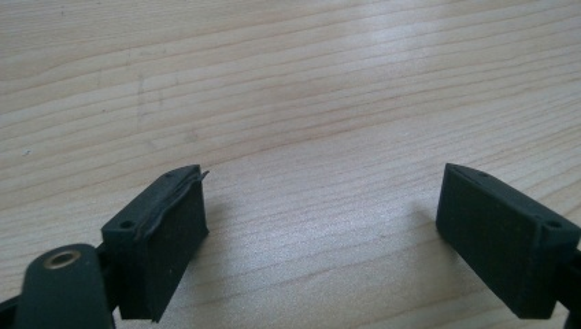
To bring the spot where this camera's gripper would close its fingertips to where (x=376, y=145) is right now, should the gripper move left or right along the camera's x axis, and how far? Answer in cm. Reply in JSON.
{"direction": "right", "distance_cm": 2.5}

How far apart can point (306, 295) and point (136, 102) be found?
108 mm

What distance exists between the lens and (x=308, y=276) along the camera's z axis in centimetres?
9.9

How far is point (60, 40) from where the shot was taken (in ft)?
0.492

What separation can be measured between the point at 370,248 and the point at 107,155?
0.108 meters

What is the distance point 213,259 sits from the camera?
101mm

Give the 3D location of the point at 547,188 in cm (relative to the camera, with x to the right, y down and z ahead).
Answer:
(9.8, 0.9, 11.1)

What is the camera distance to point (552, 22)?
0.492 feet

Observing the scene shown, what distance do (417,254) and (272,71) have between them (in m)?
0.098

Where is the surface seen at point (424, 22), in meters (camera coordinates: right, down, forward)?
(0.070, -0.073, 0.152)

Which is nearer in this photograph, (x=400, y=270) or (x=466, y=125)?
(x=400, y=270)

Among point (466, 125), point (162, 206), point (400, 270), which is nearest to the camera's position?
point (162, 206)

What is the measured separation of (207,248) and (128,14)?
13.7cm

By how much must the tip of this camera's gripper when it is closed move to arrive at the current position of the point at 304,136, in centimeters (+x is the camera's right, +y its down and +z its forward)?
(-0.4, -1.8, 1.0)

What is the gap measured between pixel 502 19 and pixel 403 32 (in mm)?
53

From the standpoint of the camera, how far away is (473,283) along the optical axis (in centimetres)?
9.7

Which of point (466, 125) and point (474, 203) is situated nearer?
point (474, 203)

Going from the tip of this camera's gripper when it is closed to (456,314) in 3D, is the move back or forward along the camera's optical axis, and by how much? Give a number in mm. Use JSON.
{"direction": "back", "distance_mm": 20}

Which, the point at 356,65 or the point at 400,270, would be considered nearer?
the point at 400,270

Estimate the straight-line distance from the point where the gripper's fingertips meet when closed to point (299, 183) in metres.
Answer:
0.007

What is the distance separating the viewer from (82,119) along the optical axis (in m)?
0.127

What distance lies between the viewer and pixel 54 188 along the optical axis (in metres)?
0.113

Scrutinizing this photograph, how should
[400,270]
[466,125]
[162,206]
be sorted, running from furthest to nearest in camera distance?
[466,125], [400,270], [162,206]

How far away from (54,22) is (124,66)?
0.056m

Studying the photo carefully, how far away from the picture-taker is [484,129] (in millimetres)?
124

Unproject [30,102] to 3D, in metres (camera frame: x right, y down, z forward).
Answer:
(-0.116, -0.028, 0.132)

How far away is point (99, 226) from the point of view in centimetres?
10.6
